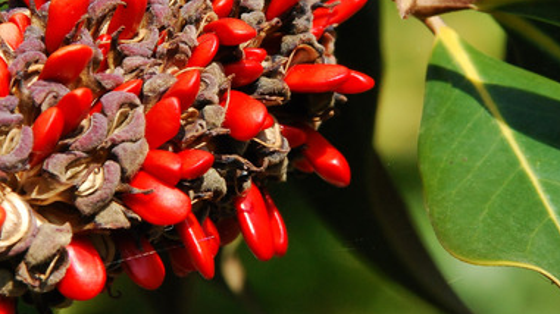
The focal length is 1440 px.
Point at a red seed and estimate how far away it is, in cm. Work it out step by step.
Position in the image: (255, 223)
Opposite edges: (249, 187), (263, 260)
Size in the image = √((263 − 249)² + (260 − 187)²) = 74 px
Real size ≈ 1.2 cm
Depth = focal length × real size / size in the image = 1440 × 1.2 / 74 = 23.4 cm
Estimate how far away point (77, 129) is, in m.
0.214
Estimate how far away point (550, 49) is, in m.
0.291
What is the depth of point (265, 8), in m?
0.239
